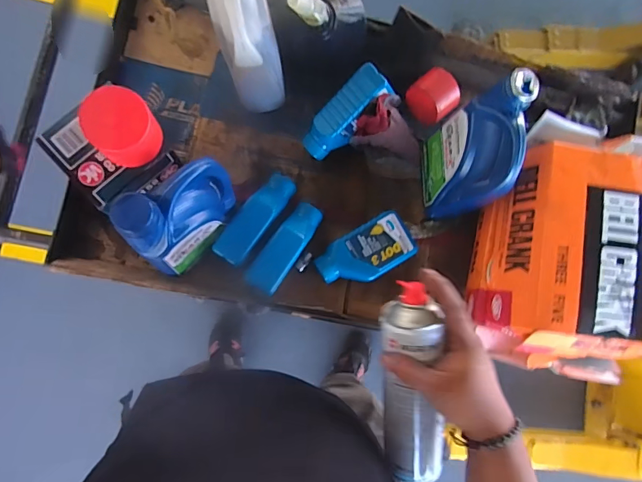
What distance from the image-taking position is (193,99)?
63.8 cm

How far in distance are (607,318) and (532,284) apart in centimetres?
9.4

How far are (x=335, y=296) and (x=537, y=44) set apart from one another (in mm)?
1439

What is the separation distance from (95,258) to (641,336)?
70.6 cm

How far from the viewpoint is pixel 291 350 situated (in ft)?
4.082

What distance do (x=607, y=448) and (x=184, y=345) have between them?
56.87 inches

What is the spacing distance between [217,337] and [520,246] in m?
1.019

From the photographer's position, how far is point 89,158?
0.450 meters

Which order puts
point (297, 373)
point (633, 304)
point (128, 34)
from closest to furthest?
1. point (633, 304)
2. point (128, 34)
3. point (297, 373)

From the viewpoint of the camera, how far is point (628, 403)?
4.287 feet

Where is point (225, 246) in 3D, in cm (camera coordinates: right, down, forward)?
(-12.2, 0.8, 53.5)

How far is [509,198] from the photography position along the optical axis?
1.825 feet

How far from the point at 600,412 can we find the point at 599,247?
1284 millimetres

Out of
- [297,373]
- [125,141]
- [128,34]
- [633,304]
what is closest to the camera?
[125,141]

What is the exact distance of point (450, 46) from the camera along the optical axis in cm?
65.4

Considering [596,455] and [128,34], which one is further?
[596,455]

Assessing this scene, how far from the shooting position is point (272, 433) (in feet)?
1.738

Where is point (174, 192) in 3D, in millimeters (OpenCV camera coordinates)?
(-146, -47, 421)

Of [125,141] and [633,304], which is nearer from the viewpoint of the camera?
[125,141]

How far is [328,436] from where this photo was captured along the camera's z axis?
0.521 m

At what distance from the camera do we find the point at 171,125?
2.049 feet

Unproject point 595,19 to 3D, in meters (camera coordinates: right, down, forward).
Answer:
(1.129, -0.904, 1.756)
